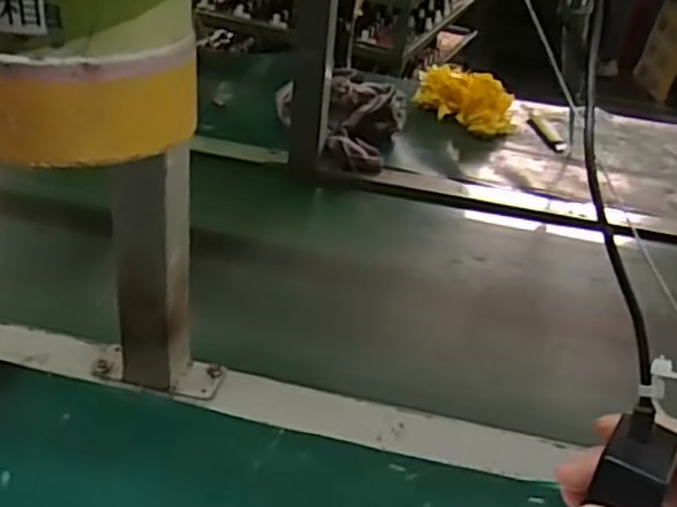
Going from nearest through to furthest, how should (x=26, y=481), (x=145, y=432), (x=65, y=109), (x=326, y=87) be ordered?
1. (x=65, y=109)
2. (x=26, y=481)
3. (x=145, y=432)
4. (x=326, y=87)

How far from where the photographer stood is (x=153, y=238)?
513mm

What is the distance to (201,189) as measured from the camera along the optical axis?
0.926 m

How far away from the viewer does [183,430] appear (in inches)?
21.98

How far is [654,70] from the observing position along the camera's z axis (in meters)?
0.422

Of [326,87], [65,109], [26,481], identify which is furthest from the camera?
[326,87]

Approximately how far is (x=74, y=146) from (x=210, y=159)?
0.584 metres

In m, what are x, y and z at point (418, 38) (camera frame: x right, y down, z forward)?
(0.183, -0.492, 1.701)

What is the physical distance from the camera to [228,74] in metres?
1.269

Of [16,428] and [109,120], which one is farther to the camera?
[16,428]

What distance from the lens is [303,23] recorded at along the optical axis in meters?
0.859

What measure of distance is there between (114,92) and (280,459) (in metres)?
0.295

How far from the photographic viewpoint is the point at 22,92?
34.0cm

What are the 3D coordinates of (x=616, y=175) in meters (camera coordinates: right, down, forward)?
(0.382, -0.108, 1.016)

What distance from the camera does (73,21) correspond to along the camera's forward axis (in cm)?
33.0

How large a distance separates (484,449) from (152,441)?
244mm

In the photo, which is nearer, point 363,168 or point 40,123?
point 40,123

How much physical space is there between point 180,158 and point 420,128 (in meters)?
0.670

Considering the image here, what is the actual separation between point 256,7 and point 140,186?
133.9cm

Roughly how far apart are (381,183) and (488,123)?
9.48 inches

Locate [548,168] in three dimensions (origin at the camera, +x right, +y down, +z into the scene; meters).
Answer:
(0.290, -0.117, 1.026)

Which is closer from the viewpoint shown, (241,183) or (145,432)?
(145,432)

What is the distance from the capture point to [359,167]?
955 mm
